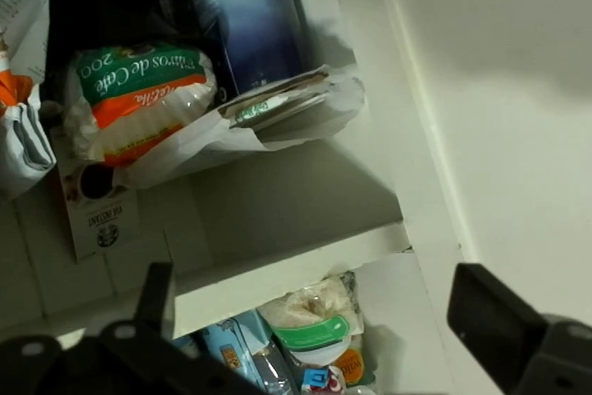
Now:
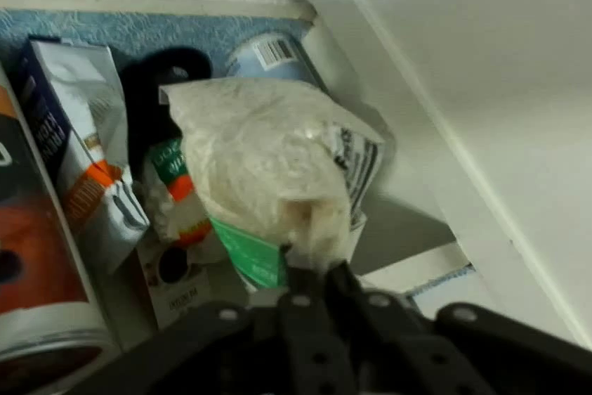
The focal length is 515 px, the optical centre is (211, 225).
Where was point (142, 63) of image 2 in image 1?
out of view
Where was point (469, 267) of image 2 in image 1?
[409, 250]
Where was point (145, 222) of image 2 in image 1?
[50, 159]
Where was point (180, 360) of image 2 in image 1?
on the gripper
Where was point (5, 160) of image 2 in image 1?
out of view
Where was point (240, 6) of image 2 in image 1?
out of view
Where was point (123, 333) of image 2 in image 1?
[34, 246]
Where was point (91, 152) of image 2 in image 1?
out of view
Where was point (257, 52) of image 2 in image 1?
out of view
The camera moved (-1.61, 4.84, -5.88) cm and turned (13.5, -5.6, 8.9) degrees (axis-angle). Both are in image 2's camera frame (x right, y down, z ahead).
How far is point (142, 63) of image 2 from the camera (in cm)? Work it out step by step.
Same point in image 1: out of view, so can't triangulate
Depth by eye ≈ 48.2 cm
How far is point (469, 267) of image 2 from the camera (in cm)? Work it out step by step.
Same point in image 1: (409, 250)
Lens distortion: small
Without the rotation = (409, 250) rotated by (-13.5, 5.6, -8.9) degrees = (489, 341)
Shift in y = 341 - 267 = 74 px
Pixels from centre = 341 - 225 = 116 px
Depth = (focal length × move down - pixels from centre × move ahead) / shift = (515 × 4.84 - 116 × (-5.88)) / 74 = (2492.6 - (-682.08)) / 74 = 3174.68 / 74 = 42.9 cm
